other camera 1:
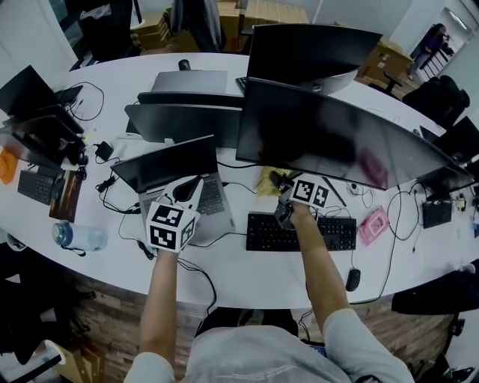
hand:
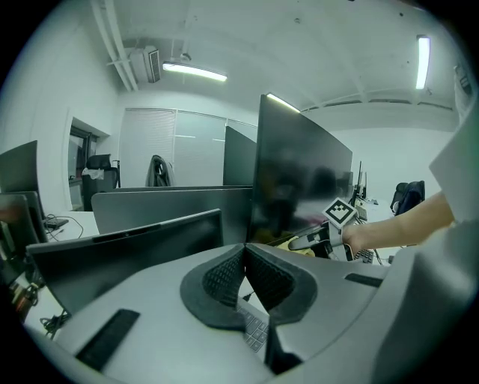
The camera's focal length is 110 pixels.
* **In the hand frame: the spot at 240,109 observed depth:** 2.64 m.
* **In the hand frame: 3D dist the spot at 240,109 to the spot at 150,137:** 2.27 m.
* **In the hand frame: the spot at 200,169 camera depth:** 2.48 m.
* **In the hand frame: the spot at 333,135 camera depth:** 2.71 m.
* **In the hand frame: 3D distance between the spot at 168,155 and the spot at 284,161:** 2.54 m.
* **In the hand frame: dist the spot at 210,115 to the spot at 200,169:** 1.31 m.
